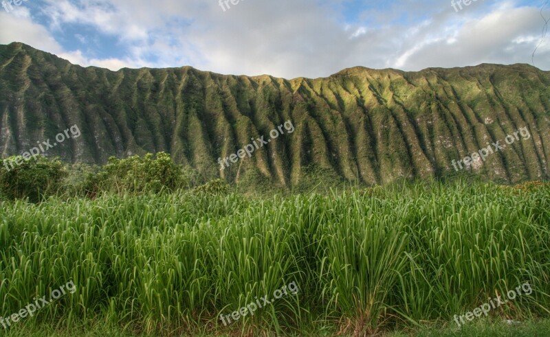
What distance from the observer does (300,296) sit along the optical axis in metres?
4.30

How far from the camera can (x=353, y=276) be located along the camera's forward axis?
3902 mm

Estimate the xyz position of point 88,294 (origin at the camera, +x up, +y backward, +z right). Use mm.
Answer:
(-1432, -4152, -2113)

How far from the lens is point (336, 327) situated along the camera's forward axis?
155 inches

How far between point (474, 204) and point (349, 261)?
2.69 metres

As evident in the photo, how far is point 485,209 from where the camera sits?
15.4ft

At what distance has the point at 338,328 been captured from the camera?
396cm

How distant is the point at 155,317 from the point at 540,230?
486 cm

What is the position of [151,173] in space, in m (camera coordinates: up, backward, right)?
(-0.34, -25.56, -8.60)

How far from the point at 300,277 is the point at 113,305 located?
6.89 feet

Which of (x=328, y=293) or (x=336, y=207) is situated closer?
(x=328, y=293)

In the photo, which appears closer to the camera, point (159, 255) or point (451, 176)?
point (159, 255)

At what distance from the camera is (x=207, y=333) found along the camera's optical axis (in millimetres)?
3965

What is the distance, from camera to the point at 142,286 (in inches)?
165

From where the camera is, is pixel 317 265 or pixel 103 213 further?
pixel 103 213

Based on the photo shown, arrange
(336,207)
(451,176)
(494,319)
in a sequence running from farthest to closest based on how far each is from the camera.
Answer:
(451,176)
(336,207)
(494,319)

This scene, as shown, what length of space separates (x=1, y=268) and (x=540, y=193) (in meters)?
7.65

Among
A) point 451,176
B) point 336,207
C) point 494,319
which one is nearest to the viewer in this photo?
point 494,319

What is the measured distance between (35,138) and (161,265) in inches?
3571

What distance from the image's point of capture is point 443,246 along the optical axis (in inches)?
172

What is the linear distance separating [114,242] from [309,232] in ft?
8.47

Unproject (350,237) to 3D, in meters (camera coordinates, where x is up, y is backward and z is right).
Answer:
(-0.76, -4.02, 0.82)

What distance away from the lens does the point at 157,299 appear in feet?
13.3
